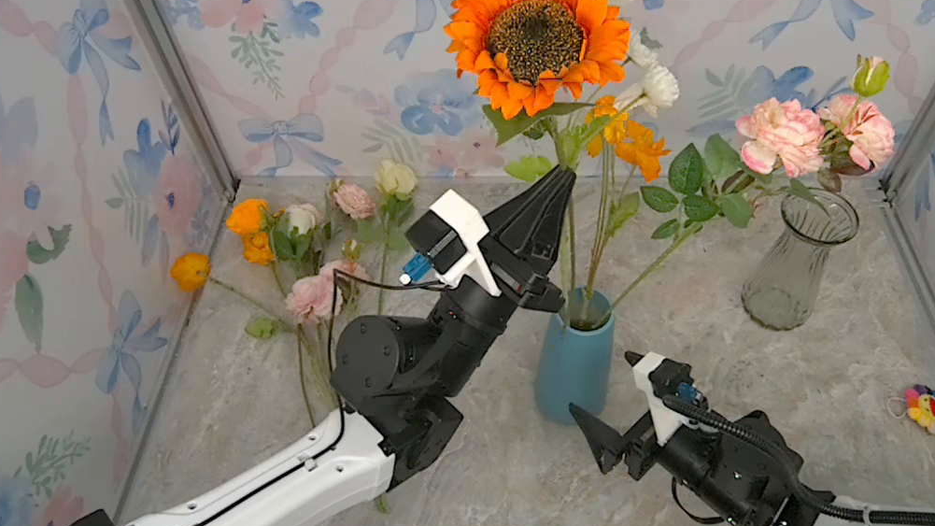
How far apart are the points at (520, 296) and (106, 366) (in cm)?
68.7
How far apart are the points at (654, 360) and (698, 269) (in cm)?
47.2
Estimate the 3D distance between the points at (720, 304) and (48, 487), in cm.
91.3
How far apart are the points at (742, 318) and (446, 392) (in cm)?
63.5
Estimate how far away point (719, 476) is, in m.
0.65
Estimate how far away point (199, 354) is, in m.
1.03
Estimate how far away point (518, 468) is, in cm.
90.9
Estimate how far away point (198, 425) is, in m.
0.95
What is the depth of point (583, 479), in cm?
90.0
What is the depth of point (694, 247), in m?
1.14
